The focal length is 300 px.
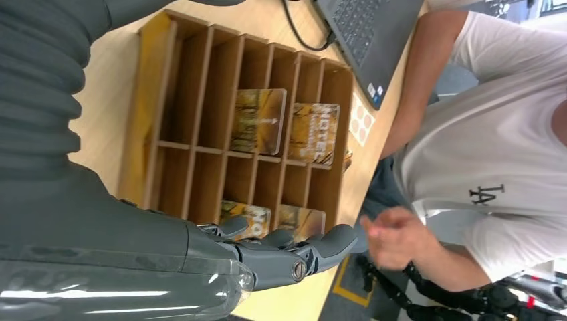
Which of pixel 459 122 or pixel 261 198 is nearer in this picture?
pixel 261 198

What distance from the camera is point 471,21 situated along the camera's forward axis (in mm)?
582

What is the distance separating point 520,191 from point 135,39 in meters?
0.631

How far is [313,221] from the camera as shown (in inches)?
11.28

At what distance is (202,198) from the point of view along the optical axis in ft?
0.909

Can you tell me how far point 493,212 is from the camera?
1.852 feet

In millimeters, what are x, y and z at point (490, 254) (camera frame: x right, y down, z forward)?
(364, 167, 522)

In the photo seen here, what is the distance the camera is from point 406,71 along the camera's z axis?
62.0cm

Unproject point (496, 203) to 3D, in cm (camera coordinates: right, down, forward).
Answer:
(39.3, 8.1, 54.7)

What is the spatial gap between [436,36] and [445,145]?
220 millimetres

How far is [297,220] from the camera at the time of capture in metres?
0.291

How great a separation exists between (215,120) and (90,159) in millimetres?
111

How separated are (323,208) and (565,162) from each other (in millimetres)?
470

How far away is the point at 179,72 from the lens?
28.8cm

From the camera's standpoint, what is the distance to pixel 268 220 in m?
0.262

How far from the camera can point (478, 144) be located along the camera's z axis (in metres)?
0.572

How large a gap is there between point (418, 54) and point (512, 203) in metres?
0.331

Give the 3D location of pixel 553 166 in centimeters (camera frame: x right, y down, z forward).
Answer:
(45.7, 1.1, 50.1)

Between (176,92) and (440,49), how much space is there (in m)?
0.539

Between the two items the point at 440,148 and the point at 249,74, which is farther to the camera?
the point at 440,148
